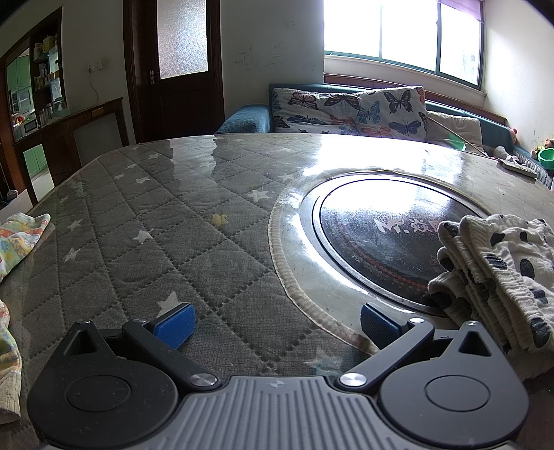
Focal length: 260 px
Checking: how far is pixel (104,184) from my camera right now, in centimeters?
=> around 35.3cm
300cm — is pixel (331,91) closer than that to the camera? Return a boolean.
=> true
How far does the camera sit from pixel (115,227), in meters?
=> around 0.250m
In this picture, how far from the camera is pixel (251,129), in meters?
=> around 1.169m
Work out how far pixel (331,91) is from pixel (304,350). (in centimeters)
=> around 193.1cm
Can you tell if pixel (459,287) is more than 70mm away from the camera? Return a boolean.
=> true
